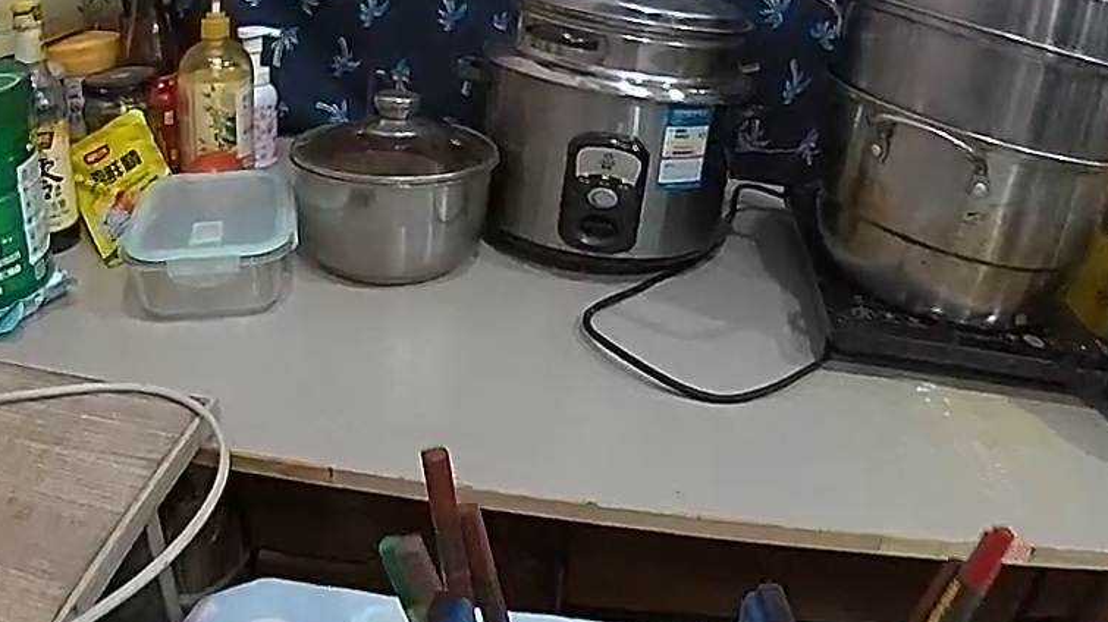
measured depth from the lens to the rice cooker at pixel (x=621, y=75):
73.6cm
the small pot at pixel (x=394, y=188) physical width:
17.0cm
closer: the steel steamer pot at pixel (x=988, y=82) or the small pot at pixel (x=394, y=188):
the steel steamer pot
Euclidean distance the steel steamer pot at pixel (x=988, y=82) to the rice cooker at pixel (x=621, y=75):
30.4cm
